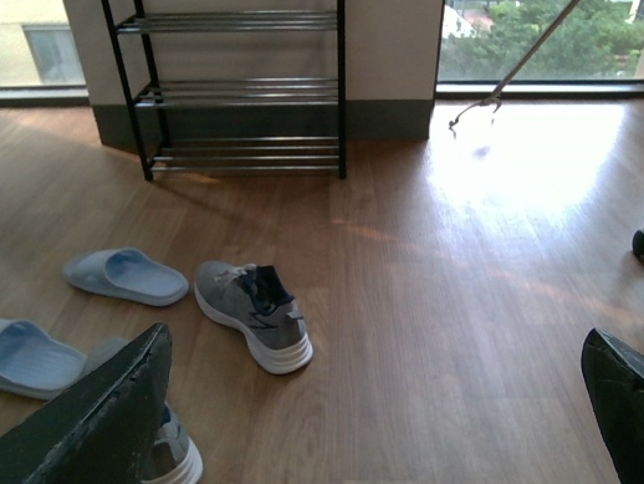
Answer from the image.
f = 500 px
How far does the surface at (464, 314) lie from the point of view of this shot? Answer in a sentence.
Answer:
The surface at (464, 314) is at a depth of 33.3 inches.
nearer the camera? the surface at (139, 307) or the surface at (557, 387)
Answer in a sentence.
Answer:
The surface at (139, 307) and the surface at (557, 387) differ in depth, and the closer of them is the surface at (557, 387).
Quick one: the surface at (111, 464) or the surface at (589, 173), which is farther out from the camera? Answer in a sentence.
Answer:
Comparing the surface at (111, 464) and the surface at (589, 173), the more distant object is the surface at (589, 173).
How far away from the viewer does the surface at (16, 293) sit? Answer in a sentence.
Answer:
The estimated depth of the surface at (16, 293) from the camera is 36.7 inches.
